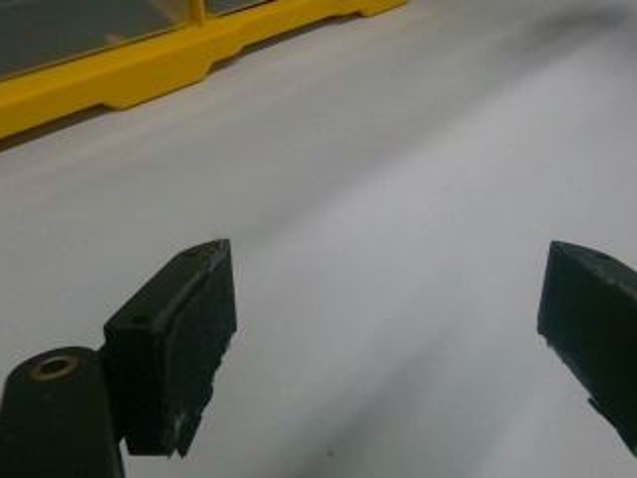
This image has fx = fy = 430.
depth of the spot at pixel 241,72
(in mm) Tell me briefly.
Estimated at 268 mm.
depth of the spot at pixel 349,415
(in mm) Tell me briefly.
Estimated at 151 mm.
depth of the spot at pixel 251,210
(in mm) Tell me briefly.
Estimated at 204 mm.
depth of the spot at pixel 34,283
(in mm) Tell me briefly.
Estimated at 175 mm.
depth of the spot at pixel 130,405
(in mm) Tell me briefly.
Estimated at 70 mm.
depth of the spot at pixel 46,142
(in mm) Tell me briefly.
Estimated at 221 mm.
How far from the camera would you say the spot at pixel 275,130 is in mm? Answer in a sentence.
It's 238 mm away.
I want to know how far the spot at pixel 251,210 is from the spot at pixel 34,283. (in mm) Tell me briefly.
roughly 90 mm
